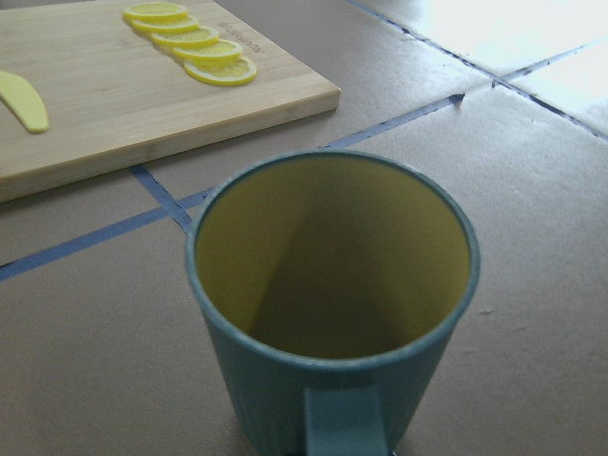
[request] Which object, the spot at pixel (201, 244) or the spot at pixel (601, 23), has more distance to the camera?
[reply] spot at pixel (601, 23)
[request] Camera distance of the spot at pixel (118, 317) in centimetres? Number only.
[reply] 22.0
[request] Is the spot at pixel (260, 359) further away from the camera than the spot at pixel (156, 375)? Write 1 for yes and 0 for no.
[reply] 0
